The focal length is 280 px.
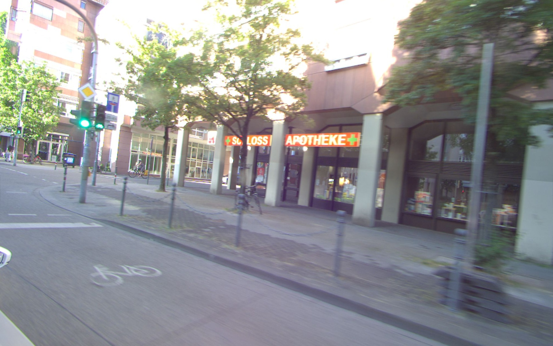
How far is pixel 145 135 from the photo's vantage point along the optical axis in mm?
36136

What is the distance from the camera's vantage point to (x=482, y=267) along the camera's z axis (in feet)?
18.4

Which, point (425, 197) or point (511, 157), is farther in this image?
point (511, 157)

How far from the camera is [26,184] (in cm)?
1227

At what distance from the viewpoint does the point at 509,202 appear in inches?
413

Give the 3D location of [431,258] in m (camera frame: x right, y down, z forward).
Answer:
(3.64, 1.77, 6.73)

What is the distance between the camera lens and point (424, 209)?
12382 millimetres

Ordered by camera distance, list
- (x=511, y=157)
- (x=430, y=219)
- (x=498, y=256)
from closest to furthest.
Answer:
1. (x=498, y=256)
2. (x=430, y=219)
3. (x=511, y=157)

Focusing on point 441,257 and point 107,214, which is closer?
point 441,257

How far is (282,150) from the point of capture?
554 inches

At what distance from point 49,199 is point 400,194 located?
1327 centimetres

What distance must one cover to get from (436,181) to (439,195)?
57 cm

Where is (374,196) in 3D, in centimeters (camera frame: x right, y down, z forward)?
(366, 57, 1071)

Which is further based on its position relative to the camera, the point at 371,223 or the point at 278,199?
the point at 278,199

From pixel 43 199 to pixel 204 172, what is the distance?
33347 mm

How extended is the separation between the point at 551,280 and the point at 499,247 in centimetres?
178

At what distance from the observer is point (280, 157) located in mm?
14061

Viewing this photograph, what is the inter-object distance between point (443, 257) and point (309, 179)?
9.50 metres

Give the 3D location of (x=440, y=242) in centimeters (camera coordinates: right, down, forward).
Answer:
(529, 192, 926)

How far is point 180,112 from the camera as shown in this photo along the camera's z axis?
1375 centimetres

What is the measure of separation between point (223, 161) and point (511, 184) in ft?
45.5

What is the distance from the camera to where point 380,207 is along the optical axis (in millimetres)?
13547

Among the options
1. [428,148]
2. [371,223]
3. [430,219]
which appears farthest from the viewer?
[428,148]
